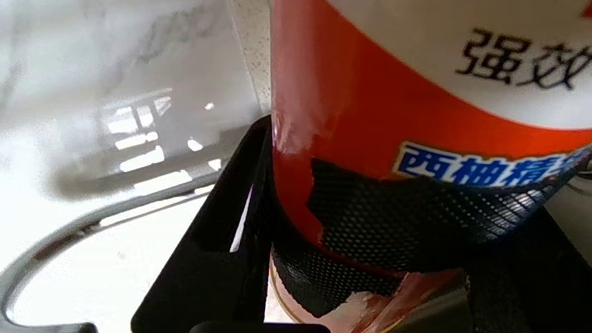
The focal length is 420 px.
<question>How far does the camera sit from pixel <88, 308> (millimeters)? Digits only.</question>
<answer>571</answer>
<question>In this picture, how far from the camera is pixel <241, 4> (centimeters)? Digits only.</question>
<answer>48.7</answer>
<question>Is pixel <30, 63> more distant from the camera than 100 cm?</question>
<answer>nope</answer>
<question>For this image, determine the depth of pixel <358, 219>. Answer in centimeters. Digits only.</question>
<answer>7.9</answer>
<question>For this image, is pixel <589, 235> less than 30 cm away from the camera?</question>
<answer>nope</answer>
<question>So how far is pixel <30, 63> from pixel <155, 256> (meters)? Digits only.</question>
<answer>0.271</answer>
